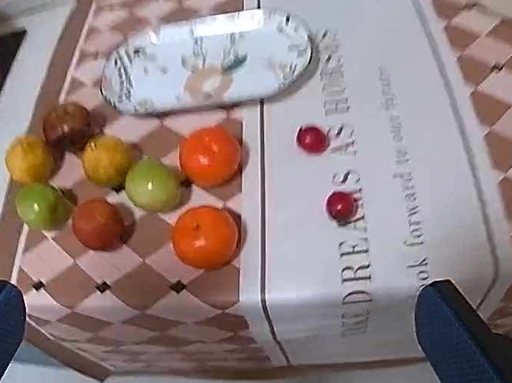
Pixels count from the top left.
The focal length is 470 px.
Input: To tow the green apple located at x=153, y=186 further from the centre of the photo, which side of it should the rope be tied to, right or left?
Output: left
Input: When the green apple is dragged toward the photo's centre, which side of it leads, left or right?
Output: right
